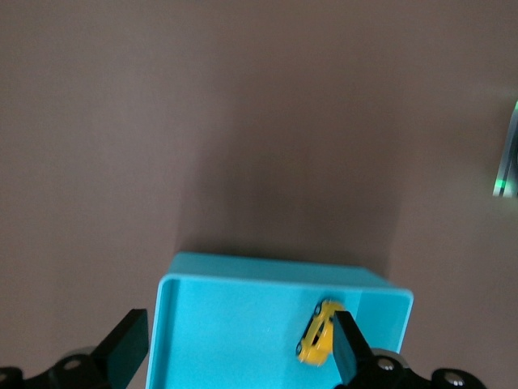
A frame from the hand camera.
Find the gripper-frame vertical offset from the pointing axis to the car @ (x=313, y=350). 17.5 cm down
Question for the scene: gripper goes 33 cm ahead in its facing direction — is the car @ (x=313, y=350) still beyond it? No
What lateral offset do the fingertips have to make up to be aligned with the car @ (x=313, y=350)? 8.3 cm to the right
